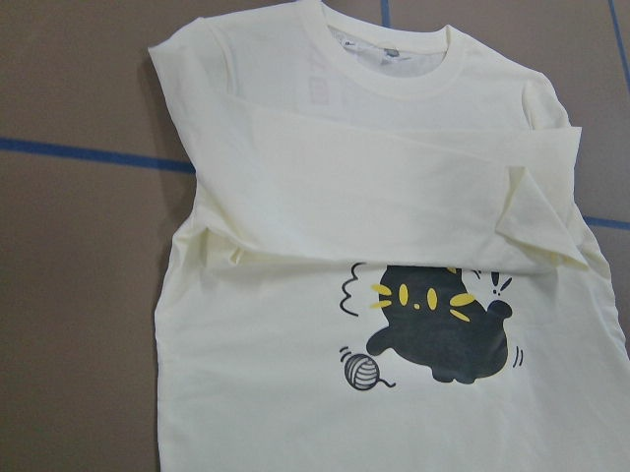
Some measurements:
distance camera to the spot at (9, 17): 27.2 centimeters
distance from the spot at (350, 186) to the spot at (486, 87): 17.5 centimeters
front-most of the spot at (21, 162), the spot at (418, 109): the spot at (21, 162)
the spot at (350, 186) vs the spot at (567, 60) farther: the spot at (567, 60)
